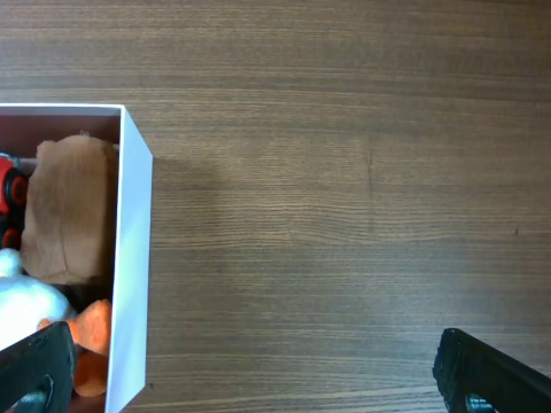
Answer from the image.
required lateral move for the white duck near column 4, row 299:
left
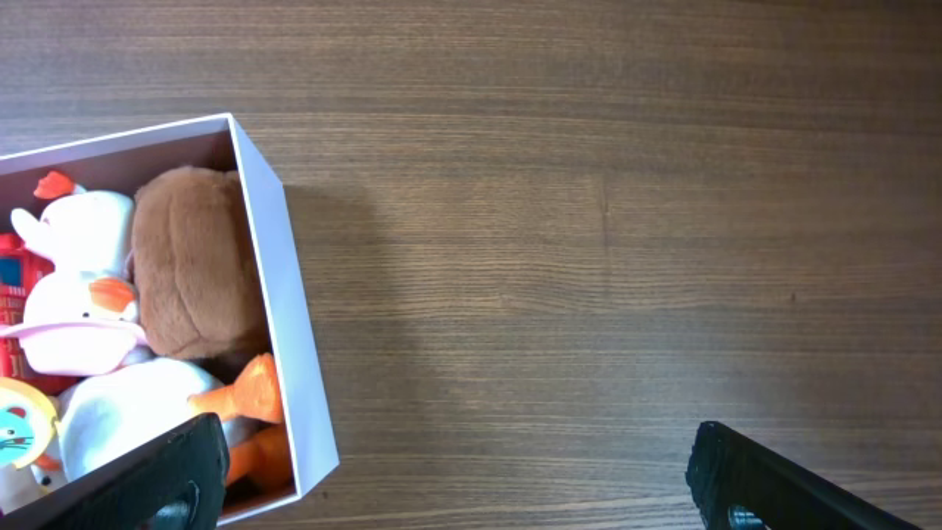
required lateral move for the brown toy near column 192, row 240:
left
